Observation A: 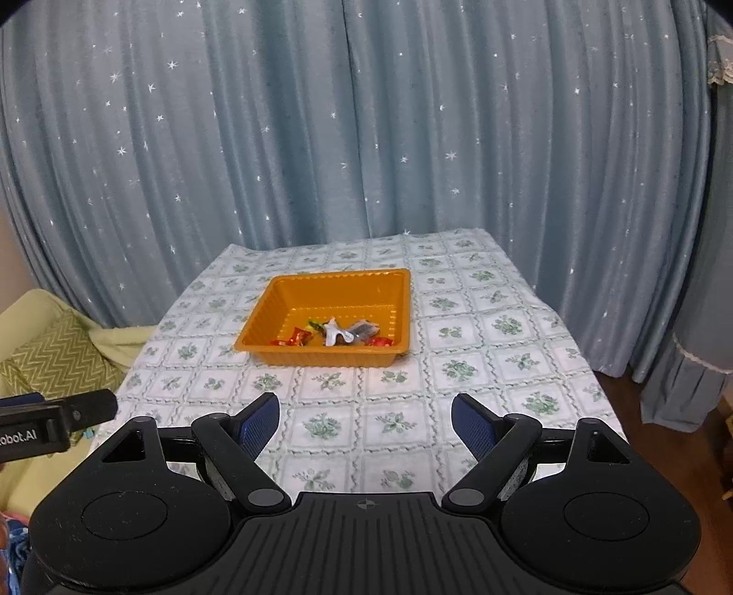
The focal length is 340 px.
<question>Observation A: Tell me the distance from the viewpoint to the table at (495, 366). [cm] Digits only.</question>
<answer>49.4</answer>
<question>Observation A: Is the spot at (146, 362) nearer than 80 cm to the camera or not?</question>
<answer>Yes.</answer>
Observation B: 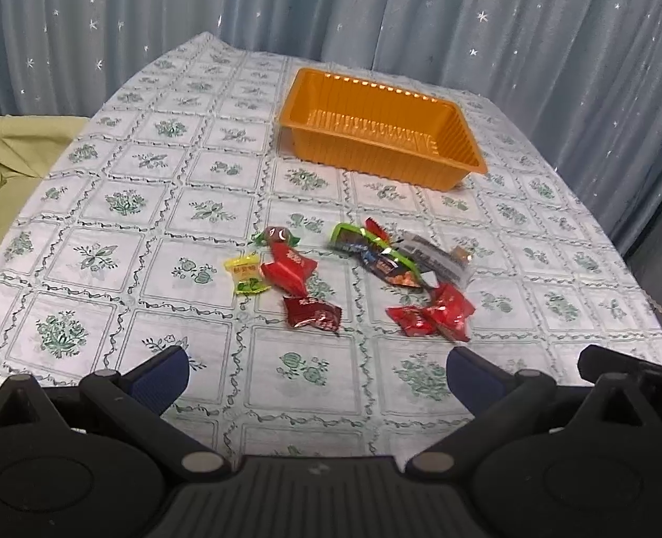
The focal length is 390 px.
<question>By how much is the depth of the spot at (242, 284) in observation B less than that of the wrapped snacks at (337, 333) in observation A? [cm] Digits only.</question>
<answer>19.7</answer>
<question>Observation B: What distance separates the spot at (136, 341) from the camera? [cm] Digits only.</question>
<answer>28.1</answer>
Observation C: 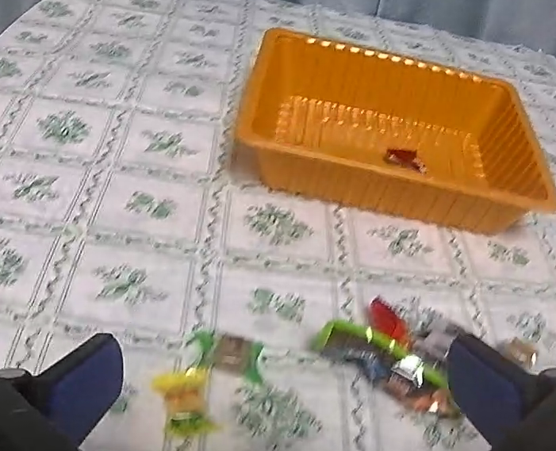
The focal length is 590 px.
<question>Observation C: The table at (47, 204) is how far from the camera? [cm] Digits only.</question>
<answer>43.6</answer>
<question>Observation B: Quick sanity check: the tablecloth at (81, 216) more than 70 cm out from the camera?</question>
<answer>No.</answer>
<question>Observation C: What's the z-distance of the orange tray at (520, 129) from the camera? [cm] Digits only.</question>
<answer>53.9</answer>
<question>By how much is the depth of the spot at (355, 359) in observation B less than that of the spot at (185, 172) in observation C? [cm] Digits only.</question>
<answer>18.2</answer>
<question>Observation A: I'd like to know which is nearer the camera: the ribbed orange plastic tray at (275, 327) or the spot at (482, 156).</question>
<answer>ribbed orange plastic tray at (275, 327)</answer>
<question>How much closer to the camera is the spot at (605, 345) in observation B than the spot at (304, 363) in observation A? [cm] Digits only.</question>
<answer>16.5</answer>
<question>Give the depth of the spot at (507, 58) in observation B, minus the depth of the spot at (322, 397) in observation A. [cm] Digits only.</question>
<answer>40.0</answer>
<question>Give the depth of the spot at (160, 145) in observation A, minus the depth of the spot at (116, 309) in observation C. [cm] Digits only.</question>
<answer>42.9</answer>
